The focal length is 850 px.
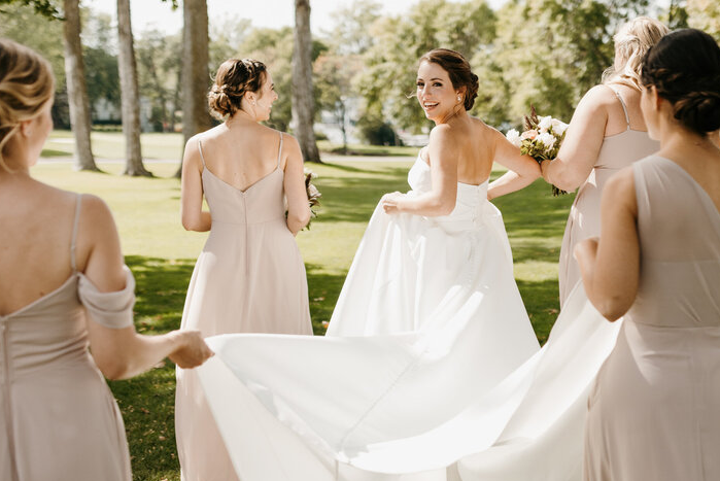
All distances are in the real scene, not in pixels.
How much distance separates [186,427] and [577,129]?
131 inches

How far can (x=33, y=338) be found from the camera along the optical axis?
295 centimetres

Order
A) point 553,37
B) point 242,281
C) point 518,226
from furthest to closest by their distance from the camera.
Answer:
point 553,37, point 518,226, point 242,281

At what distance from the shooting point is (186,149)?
576cm

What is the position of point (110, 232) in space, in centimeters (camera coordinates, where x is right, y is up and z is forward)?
(-81, 3, 290)

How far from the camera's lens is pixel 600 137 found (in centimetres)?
555

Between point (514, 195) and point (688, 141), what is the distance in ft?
90.2

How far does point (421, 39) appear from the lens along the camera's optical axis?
235 ft

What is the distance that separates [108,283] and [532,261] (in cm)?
1444

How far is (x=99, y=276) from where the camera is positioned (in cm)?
287

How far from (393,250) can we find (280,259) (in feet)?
2.60

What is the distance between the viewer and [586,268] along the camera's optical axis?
3270 millimetres

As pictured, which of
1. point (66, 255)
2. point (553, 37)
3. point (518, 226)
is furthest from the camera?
point (553, 37)

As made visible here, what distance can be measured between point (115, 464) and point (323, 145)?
224 ft

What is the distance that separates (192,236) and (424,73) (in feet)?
53.5

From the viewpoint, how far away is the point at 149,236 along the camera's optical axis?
21.0m

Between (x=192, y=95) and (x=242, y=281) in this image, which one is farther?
(x=192, y=95)

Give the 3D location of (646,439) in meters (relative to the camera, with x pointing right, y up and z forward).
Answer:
(1.14, -0.79, 3.30)

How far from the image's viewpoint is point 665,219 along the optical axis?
10.0ft

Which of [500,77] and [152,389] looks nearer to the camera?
[152,389]

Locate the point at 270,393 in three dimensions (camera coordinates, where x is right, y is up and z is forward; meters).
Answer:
(-0.41, -0.71, 4.03)

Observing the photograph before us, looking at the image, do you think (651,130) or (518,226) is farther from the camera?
(518,226)

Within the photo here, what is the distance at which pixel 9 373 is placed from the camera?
9.80ft
